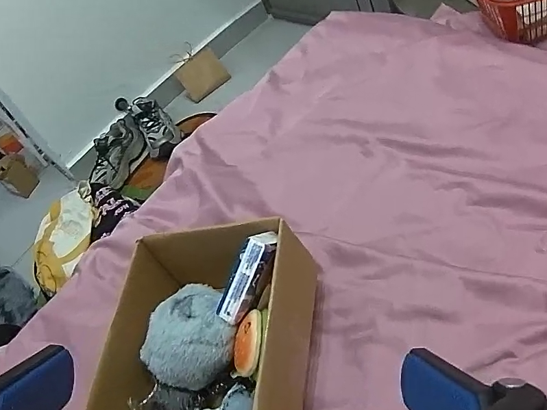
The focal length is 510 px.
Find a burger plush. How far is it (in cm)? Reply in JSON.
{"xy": [247, 341], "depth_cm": 39.2}
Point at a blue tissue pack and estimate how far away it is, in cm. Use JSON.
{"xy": [246, 280], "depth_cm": 40.8}
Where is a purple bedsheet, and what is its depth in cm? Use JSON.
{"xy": [496, 201], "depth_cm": 44.3}
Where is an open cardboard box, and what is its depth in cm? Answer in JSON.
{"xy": [290, 324], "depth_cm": 40.1}
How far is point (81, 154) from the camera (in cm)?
157.8
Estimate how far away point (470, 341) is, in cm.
37.3
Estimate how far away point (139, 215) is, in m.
0.661
